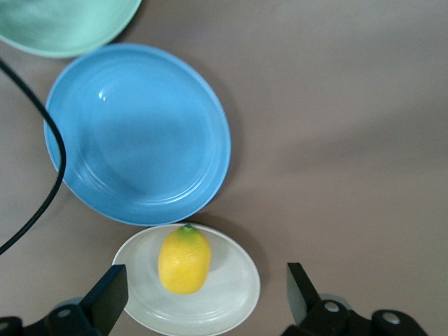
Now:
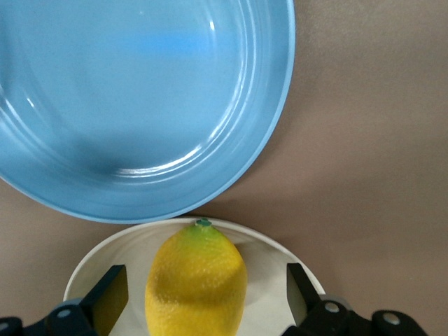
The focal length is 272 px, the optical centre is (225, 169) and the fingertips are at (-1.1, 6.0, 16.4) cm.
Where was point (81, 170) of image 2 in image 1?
[123, 197]
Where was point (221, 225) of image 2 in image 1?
[198, 228]
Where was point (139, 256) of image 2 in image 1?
[153, 243]
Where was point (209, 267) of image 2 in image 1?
[191, 249]
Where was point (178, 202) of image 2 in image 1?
[175, 214]
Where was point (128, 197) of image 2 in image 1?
[147, 211]
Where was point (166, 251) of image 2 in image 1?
[169, 240]
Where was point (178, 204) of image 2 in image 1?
[176, 216]
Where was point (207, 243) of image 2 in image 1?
[189, 237]
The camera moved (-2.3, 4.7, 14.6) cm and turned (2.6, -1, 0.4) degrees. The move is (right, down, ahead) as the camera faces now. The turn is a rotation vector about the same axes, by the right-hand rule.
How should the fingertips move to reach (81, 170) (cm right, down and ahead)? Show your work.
In image 1: (123, 197)
Lens distortion: small
With the camera's turn undone = (123, 197) rotated by (-2.6, 1, -0.4) degrees = (128, 210)
Parallax in x = 128 − 81 = 47 px
Pixels from centre = 128 − 225 = -97 px
Depth = (focal length × move right − pixels from centre × move ahead) ÷ parallax = (272 × (-2.3) − (-97) × 14.6) ÷ 47 = (-625.6 − (-1416.2)) ÷ 47 = 790.6 ÷ 47 = 16.8 cm
Right of the camera = (x − centre x) × depth ÷ focal length = (81 − 225) × 16.8 ÷ 272 = -8.9 cm
Down from the camera = (y − centre y) × depth ÷ focal length = (170 − 169) × 16.8 ÷ 272 = 0.1 cm
Offset = (right, down, depth) − fingertips = (-8.9, 0.1, 16.8) − (-1.1, 6.0, 16.4) = (-7.8, -5.9, 0.4) cm
Would closing now pinch that exact spot? no
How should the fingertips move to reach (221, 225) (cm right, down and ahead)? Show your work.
In image 1: (198, 228)
Lens distortion: small
With the camera's turn undone = (198, 228) rotated by (-2.6, 1, -0.4) degrees = (203, 241)
Parallax in x = 203 − 221 = -18 px
Pixels from centre = 203 − 225 = -22 px
Depth = (focal length × move right − pixels from centre × move ahead) ÷ parallax = (272 × (-2.3) − (-22) × 14.6) ÷ (-18) = (-625.6 − (-321.2)) ÷ (-18) = -304.4 ÷ (-18) = 16.9 cm
Right of the camera = (x − centre x) × depth ÷ focal length = (221 − 225) × 16.9 ÷ 272 = -0.2 cm
Down from the camera = (y − centre y) × depth ÷ focal length = (225 − 169) × 16.9 ÷ 272 = 3.5 cm
Offset = (right, down, depth) − fingertips = (-0.2, 3.5, 16.9) − (-1.1, 6.0, 16.4) = (0.9, -2.5, 0.5) cm
Would closing now pinch that exact spot? no
